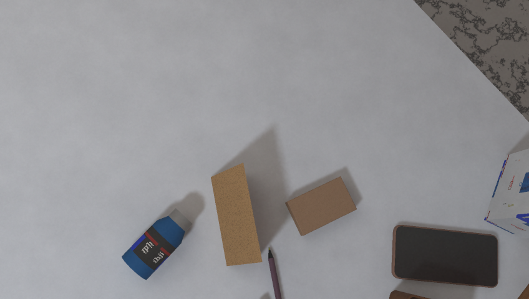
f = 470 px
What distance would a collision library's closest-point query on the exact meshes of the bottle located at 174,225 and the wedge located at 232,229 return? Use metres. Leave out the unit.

0.037

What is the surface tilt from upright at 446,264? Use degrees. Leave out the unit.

90

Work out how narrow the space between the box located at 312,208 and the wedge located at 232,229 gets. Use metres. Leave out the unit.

0.052

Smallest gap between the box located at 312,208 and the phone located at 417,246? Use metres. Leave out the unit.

0.061

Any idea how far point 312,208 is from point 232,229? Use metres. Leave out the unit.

0.108

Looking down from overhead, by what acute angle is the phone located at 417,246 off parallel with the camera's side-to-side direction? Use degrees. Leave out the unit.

6

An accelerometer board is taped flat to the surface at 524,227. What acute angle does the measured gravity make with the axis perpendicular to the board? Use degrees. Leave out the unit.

90

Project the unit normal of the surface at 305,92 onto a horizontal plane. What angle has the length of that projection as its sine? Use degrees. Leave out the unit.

0

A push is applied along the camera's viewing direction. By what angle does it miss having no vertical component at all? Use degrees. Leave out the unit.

77

